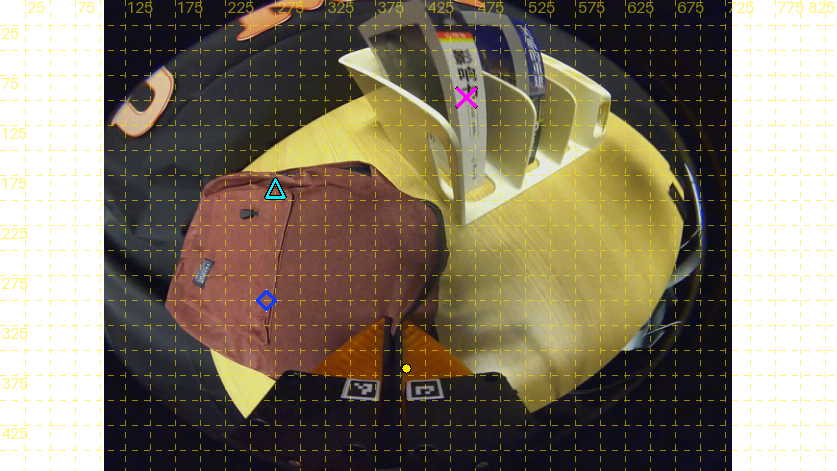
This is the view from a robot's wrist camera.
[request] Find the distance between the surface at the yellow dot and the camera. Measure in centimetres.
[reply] 8.2 centimeters
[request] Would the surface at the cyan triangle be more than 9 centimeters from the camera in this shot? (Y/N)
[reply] Y
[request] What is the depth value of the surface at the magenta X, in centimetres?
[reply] 12.9 centimeters
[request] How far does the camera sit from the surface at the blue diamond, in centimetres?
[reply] 16.0 centimeters
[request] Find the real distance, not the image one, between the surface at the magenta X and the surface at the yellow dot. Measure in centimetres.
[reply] 20.6 centimeters
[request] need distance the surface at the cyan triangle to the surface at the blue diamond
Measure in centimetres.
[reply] 15.3 centimeters
